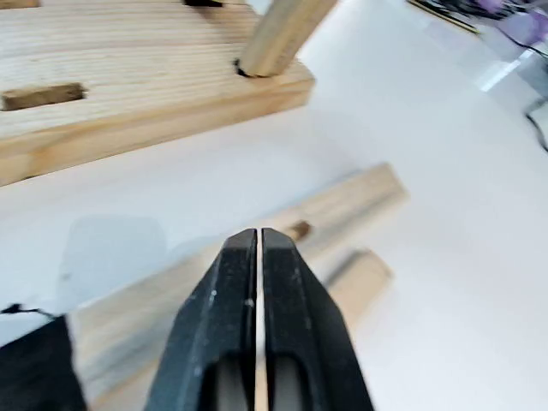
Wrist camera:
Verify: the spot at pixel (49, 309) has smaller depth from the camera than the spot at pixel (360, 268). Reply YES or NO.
YES
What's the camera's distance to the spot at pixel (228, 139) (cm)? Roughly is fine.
roughly 18 cm
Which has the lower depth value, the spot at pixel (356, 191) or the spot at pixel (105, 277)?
the spot at pixel (105, 277)
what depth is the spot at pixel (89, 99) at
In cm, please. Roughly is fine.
roughly 13 cm
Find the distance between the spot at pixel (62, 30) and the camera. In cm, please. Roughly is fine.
roughly 15 cm
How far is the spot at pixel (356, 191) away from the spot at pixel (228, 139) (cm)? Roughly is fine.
roughly 10 cm
